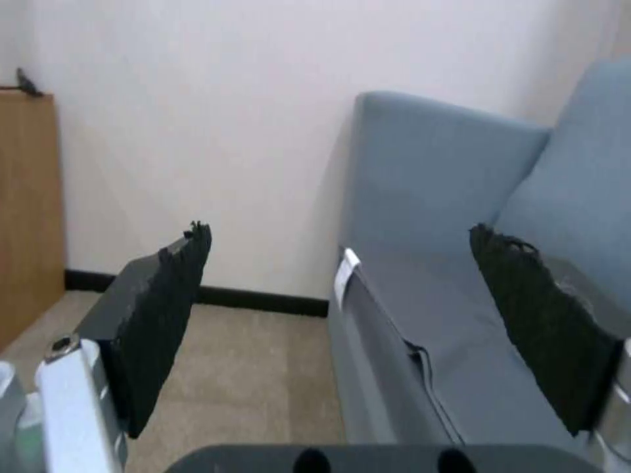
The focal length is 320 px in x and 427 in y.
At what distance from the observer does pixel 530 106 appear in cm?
102.5

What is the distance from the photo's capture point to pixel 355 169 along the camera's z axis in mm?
892

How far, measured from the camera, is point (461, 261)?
0.826 meters

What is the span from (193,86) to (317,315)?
26.21 inches

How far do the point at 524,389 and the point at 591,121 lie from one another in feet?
1.940

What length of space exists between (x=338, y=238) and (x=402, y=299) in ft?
1.608

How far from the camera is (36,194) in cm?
81.7

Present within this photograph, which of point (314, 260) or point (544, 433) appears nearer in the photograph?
point (544, 433)

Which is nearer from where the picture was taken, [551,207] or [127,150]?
[551,207]

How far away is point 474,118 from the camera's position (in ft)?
2.829

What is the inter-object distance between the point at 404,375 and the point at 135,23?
0.912m

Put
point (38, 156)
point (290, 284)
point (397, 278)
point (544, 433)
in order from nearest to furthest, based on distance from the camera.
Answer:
1. point (544, 433)
2. point (397, 278)
3. point (38, 156)
4. point (290, 284)

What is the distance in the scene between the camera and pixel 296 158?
0.979m

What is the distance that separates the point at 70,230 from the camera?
3.108 feet

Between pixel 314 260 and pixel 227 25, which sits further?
pixel 314 260

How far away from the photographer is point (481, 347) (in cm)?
45.4

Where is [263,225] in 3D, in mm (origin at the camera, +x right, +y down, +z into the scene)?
(-170, -30, 1020)

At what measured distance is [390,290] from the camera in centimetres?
58.0

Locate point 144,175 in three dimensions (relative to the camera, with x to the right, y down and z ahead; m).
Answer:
(-0.505, -0.136, 0.936)

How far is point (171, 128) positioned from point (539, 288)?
982 mm

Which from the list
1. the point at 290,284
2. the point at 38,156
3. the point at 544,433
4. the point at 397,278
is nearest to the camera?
the point at 544,433

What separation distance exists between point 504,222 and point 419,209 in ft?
0.704

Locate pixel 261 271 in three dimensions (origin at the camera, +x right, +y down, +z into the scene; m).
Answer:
(-0.180, 0.085, 1.058)
